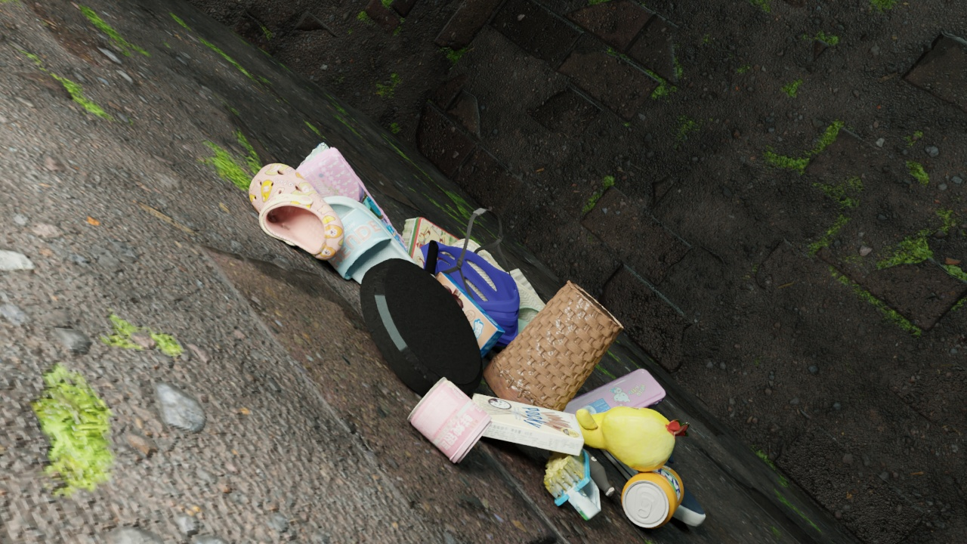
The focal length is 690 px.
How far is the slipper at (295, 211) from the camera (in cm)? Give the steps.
Edges: (254, 175), (334, 255)
Physical size parallel to the image plane ≈ 16.5 cm
Apparent size = √((334 − 254)² + (255 − 175)²) = 113 px
Depth = focal length × physical size ÷ apparent size = 690 × 16.5 ÷ 113 = 100.8 cm
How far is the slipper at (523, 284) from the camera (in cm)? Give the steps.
Edges: (460, 238), (529, 323)
Physical size parallel to the image plane ≈ 21.6 cm
Apparent size = √((529 − 460)² + (323 − 238)²) = 109 px
Depth = focal length × physical size ÷ apparent size = 690 × 21.6 ÷ 109 = 136.7 cm
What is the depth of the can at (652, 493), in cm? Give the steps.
Edges: (621, 496), (683, 496)
Physical size parallel to the image plane ≈ 9.6 cm
Apparent size = 683 − 621 = 62 px
Depth = focal length × physical size ÷ apparent size = 690 × 9.6 ÷ 62 = 106.8 cm
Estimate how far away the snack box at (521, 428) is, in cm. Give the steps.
Edges: (474, 402), (579, 425)
Physical size parallel to the image plane ≈ 14.4 cm
Apparent size = √((579 − 474)² + (425 − 402)²) = 107 px
Depth = focal length × physical size ÷ apparent size = 690 × 14.4 ÷ 107 = 92.9 cm
